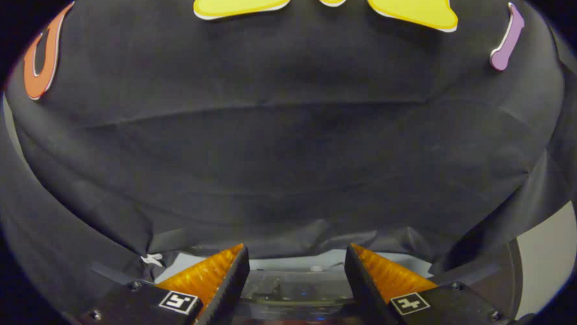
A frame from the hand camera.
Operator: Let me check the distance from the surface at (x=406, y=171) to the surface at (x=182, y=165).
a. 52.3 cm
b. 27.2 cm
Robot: a
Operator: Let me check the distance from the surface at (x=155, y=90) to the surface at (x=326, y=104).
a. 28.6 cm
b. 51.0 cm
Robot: a
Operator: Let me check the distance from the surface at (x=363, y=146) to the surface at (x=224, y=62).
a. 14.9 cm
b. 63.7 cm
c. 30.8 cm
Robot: c
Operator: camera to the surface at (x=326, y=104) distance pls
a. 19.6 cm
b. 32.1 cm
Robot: b
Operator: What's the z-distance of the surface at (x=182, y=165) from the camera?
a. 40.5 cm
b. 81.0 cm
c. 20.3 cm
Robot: a
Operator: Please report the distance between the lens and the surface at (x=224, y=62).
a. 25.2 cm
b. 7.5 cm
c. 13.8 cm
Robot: a
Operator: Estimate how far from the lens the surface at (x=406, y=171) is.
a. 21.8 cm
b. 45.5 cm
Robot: b
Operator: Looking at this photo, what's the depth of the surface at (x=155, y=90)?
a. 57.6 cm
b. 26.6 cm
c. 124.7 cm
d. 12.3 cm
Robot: b
